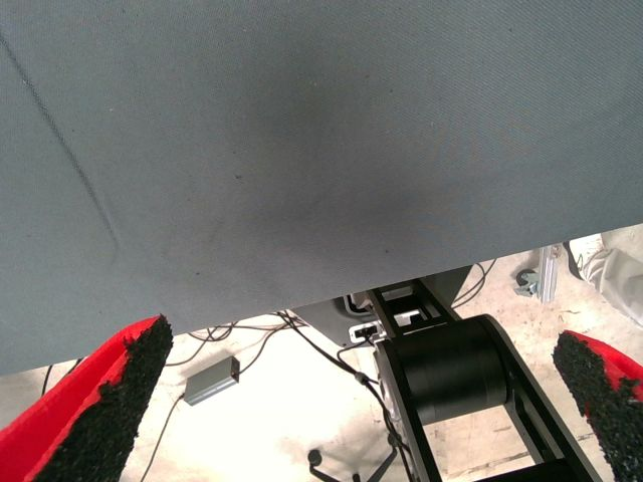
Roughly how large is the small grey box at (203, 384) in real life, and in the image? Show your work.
Actual size ≈ 22.9 cm
Endpoints: (184, 395), (239, 366)
Size in the image = √((239 − 184)² + (395 − 366)²) = 62 px
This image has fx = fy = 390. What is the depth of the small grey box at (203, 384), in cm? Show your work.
Depth = focal length × actual size ÷ size in the image = 390 × 22.9 ÷ 62 = 144.0 cm
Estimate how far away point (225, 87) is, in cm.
17.1
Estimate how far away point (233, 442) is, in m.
1.654
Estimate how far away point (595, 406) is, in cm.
8.1
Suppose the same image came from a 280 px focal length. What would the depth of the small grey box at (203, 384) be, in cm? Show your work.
Depth = focal length × actual size ÷ size in the image = 280 × 22.9 ÷ 62 = 103.4 cm
